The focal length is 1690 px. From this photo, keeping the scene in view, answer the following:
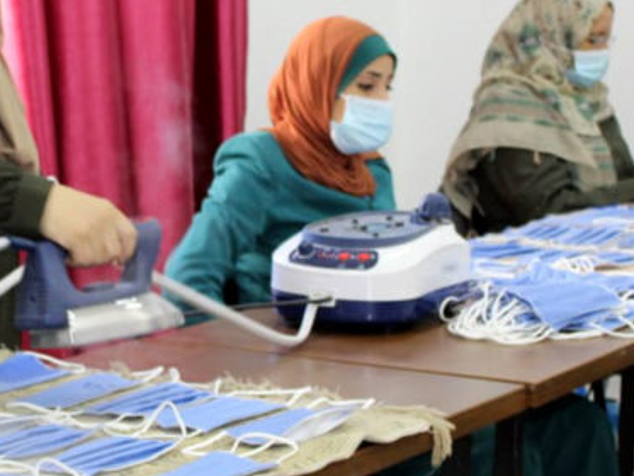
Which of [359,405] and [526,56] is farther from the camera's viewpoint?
[526,56]

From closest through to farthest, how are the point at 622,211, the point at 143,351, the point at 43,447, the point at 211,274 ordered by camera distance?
the point at 43,447
the point at 143,351
the point at 211,274
the point at 622,211

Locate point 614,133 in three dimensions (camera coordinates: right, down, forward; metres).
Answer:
(0.69, -0.25, 4.08)

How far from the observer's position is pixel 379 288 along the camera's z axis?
2.34 m

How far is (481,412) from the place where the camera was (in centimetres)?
197

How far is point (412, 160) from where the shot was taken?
5290 millimetres

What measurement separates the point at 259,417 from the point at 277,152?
1.30 meters

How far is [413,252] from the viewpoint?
7.81ft

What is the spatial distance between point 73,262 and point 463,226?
6.97 ft

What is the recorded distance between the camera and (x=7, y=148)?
7.67 feet

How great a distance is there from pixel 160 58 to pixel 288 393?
2.11 metres

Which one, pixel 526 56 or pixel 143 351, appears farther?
pixel 526 56

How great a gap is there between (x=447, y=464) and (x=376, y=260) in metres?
0.36

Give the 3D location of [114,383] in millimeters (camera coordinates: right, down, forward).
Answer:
(-231, 167, 1931)

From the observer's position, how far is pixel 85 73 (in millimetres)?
3700

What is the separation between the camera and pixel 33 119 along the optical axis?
11.6ft

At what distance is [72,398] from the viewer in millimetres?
1858

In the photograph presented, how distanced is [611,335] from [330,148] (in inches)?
35.2

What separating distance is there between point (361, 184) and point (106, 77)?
807 millimetres

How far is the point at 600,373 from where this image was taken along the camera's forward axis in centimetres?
228

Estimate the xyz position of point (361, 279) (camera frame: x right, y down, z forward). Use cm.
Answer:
(6, 6, 234)

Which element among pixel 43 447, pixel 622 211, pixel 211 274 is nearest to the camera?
pixel 43 447

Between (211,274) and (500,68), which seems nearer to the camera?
(211,274)
